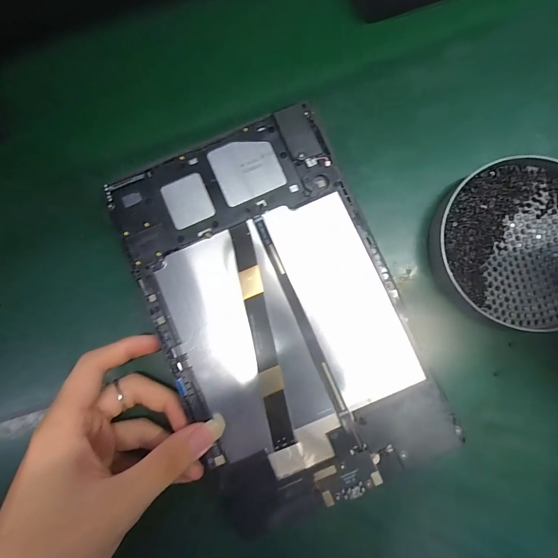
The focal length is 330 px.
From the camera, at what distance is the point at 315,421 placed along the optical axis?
203mm

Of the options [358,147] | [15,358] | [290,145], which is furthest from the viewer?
[15,358]

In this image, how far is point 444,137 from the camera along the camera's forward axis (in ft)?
0.827

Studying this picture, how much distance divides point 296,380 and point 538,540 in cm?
19.8

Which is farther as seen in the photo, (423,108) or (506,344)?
(423,108)

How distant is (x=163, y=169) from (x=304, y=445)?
203mm

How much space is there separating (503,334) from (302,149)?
186mm

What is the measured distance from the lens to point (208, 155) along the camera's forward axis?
0.226 meters

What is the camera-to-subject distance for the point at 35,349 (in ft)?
1.024

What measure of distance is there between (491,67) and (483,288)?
0.548 ft

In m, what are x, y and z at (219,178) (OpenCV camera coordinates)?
(-0.041, -0.068, 0.223)

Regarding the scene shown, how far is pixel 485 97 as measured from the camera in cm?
25.6

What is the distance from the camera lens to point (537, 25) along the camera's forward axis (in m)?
0.266

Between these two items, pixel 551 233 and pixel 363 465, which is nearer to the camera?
pixel 363 465

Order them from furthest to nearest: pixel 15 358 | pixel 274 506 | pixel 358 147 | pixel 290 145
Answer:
pixel 15 358
pixel 358 147
pixel 290 145
pixel 274 506

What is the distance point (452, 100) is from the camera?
255 millimetres

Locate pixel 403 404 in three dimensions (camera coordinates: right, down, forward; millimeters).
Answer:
(77, 78, 204)

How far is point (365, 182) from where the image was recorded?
0.246 m

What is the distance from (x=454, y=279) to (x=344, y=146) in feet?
0.398

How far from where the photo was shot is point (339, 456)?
0.651 feet

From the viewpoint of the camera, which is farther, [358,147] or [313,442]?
[358,147]

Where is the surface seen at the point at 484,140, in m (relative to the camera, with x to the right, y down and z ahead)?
(0.151, -0.101, 0.253)
